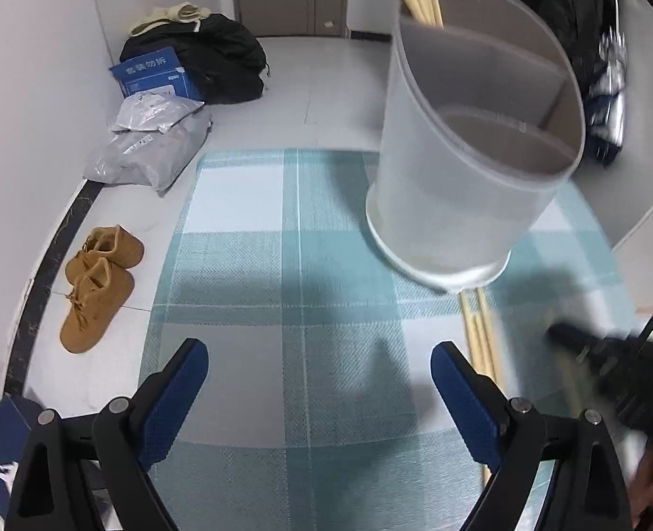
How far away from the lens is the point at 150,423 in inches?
2.38

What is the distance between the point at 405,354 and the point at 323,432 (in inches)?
2.55

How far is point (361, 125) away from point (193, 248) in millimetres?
1003

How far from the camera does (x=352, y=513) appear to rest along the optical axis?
0.365ft

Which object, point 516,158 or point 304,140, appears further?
point 304,140

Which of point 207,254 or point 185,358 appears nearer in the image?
point 185,358

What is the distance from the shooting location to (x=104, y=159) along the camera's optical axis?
722 millimetres

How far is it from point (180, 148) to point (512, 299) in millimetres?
931

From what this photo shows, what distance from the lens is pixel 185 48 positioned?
721mm

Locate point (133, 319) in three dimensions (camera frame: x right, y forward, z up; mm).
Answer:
(-456, 577, -127)

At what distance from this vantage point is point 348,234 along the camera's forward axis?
0.681 ft

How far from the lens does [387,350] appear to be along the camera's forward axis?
0.537 ft

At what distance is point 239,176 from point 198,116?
884 millimetres

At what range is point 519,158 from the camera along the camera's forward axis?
0.356 ft

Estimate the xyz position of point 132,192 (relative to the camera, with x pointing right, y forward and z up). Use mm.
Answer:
(-639, 793, 243)

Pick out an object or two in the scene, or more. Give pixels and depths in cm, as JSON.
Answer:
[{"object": "teal checked tablecloth", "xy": [299, 274], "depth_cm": 18.7}, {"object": "white utensil holder", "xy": [469, 164], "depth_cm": 10.3}, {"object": "blue box", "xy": [151, 74], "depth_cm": 76.3}, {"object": "black bag", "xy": [217, 55], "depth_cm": 83.0}]

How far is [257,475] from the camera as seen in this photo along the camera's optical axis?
0.395 feet

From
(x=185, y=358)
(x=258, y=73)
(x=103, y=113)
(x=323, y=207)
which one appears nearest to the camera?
(x=185, y=358)
